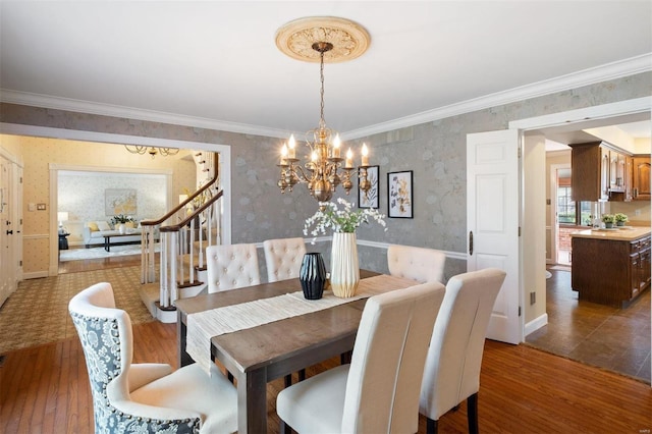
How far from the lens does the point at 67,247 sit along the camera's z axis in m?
9.38

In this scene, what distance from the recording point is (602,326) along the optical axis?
11.7 ft

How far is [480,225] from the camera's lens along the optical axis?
3254 millimetres

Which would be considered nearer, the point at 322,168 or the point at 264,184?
the point at 322,168

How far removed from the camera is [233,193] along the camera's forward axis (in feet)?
13.6

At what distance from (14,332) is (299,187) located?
362 cm

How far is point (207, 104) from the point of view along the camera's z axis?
131 inches

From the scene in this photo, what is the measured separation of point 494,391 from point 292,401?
65.9 inches

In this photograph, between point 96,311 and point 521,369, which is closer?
point 96,311

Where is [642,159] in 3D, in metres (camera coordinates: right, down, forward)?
(5.61, -1.02, 5.77)

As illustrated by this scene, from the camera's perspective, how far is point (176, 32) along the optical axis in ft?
6.38

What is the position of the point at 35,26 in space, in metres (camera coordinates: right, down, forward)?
(-1.66, -1.09, 1.86)

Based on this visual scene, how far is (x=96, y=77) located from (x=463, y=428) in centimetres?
366

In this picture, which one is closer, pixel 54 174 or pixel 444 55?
pixel 444 55

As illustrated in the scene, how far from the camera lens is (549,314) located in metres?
3.96

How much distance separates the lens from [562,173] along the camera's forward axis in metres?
7.21

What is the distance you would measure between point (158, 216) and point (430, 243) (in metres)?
11.1

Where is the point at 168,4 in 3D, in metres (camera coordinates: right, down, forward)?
(-0.81, -1.10, 1.69)

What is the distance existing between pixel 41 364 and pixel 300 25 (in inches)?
136

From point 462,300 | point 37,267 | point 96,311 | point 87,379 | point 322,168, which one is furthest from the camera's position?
point 37,267

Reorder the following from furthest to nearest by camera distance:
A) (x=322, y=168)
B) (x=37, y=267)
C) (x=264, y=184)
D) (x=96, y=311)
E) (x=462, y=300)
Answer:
(x=37, y=267)
(x=264, y=184)
(x=322, y=168)
(x=462, y=300)
(x=96, y=311)

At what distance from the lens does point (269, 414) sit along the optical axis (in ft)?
7.15

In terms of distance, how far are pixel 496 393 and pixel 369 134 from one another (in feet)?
10.8
